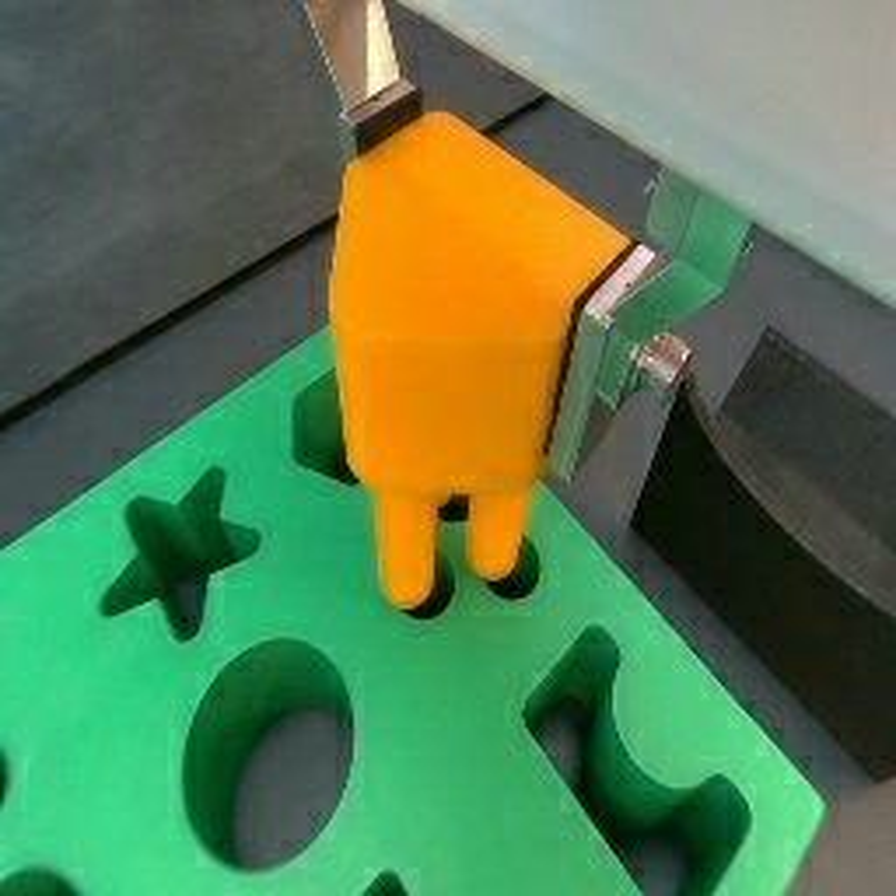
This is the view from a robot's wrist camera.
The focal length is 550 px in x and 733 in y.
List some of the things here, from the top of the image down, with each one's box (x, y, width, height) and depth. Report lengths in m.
- green shape sorter board: [0, 332, 822, 564]; 0.191 m
- black curved block: [634, 332, 262, 448]; 0.197 m

